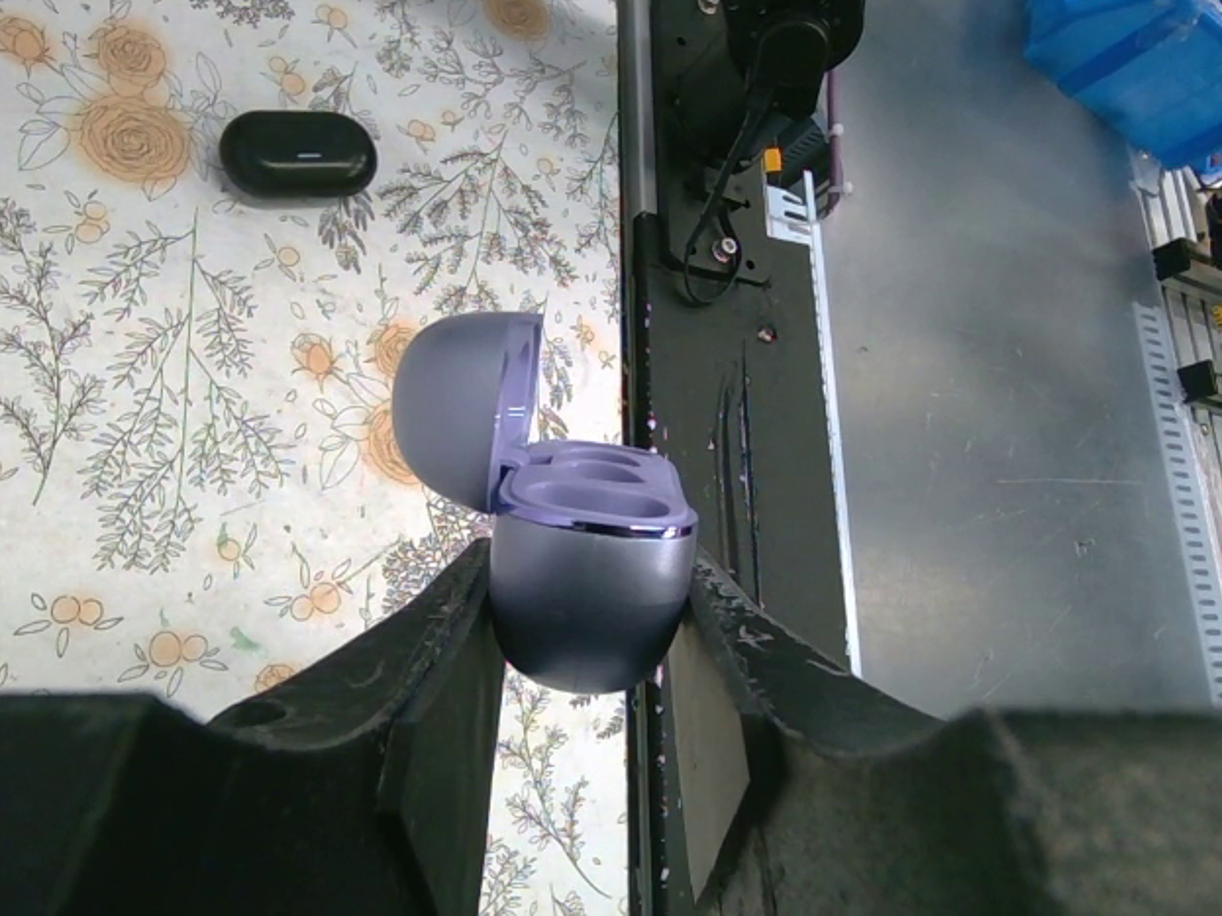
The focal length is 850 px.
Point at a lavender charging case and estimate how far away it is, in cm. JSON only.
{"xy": [591, 544], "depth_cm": 10.5}
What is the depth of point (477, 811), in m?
0.087
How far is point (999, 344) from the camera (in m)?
0.587
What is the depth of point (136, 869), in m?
0.031
